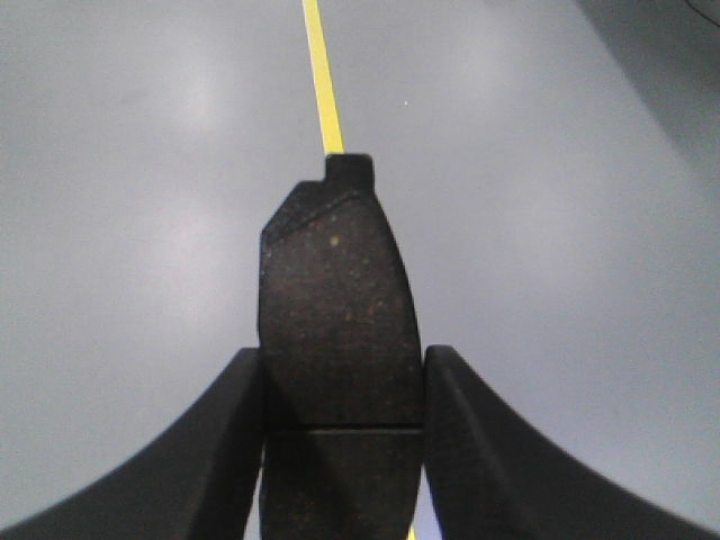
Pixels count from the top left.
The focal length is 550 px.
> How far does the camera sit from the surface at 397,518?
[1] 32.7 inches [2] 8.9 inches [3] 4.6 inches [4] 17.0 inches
3
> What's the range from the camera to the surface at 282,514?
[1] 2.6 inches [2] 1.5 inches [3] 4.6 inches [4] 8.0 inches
3
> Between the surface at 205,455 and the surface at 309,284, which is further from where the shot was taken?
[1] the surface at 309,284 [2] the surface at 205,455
1
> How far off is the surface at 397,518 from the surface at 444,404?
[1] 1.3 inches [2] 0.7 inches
1
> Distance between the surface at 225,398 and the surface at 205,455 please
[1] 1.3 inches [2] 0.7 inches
2
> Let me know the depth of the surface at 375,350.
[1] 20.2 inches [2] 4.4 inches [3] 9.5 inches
2
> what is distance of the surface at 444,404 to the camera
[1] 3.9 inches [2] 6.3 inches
1
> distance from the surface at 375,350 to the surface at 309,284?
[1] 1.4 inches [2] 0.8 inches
2
